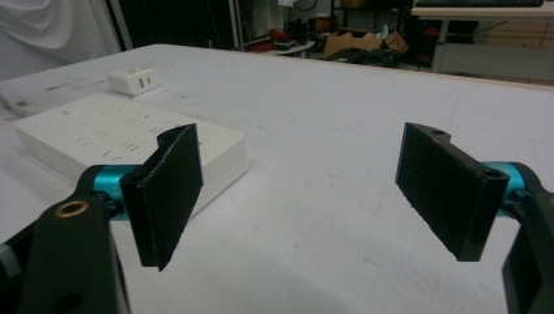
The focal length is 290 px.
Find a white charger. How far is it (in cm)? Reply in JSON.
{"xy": [133, 80], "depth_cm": 37.8}
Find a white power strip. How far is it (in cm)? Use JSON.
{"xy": [101, 130], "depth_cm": 23.3}
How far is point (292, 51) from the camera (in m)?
2.77
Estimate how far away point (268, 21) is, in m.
2.93
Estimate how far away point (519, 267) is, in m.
0.07
